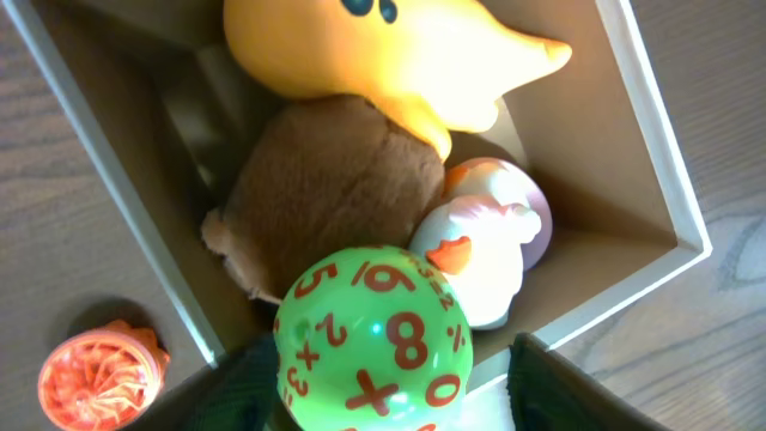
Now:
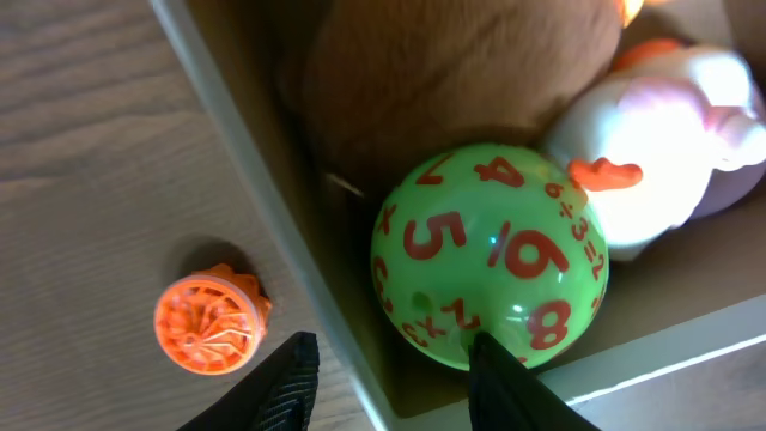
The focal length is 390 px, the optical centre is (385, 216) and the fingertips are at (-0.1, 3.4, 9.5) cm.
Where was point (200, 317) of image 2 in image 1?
[94, 374]
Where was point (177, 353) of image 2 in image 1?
[62, 416]
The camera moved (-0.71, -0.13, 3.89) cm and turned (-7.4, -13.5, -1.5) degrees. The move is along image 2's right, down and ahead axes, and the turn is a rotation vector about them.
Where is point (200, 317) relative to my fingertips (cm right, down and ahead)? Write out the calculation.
In image 1: (94, 374)
Lens distortion: small, but the point shifts too little to triangulate reliably
Depth by eye ≈ 18.4 cm
Right of the camera = (x − centre x) × depth ÷ focal length = (200 − 385) × 18.4 ÷ 390 = -8.7 cm
Down from the camera = (y − centre y) × depth ÷ focal length = (317 − 216) × 18.4 ÷ 390 = 4.8 cm
From the fingertips = (right, down, depth) − fingertips = (-8.7, 4.8, 18.4) − (-0.1, 3.4, 9.5) = (-8.6, 1.4, 8.9) cm
Would the fingertips close on that exact spot? no
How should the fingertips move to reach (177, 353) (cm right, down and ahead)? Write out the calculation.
In image 1: (62, 416)
Lens distortion: small
Corrected for the turn = (62, 416) rotated by (7.4, 13.5, 1.5) degrees = (201, 328)
Disparity in y = 328 − 353 = -25 px
Pixels from centre = 328 − 216 = 112 px
Depth = (focal length × move down − pixels from centre × move ahead) ÷ disparity = (390 × (-0.13) − 112 × 3.89) ÷ (-25) = (-50.7 − 435.68) ÷ (-25) = -486.38 ÷ (-25) = 19.5 cm
Right of the camera ≈ -10.5 cm
Down from the camera ≈ 7.0 cm
From the fingertips = (right, down, depth) − fingertips = (-10.5, 7.0, 19.5) − (-0.1, 3.4, 9.5) = (-10.4, 3.6, 10.0) cm
Would the fingertips close on that exact spot? no
